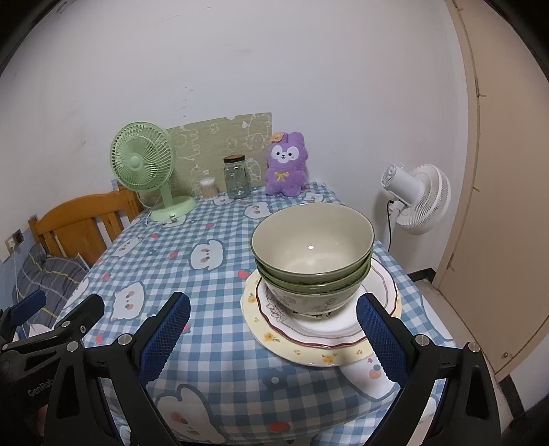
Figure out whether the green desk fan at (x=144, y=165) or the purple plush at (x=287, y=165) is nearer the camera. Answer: The green desk fan is closest.
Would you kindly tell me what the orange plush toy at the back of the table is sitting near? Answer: The plush is purple; it's near a glass jar.
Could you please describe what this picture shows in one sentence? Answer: Black gripper arms reach toward a table with a cartoon-print cloth, where bowls are stacked on plates in front of a fan, a jar and a plush toy, with another fan to the right.
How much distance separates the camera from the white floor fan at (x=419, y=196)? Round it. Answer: The camera is 0.62 m from the white floor fan at (x=419, y=196).
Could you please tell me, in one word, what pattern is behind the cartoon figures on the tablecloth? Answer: Checked
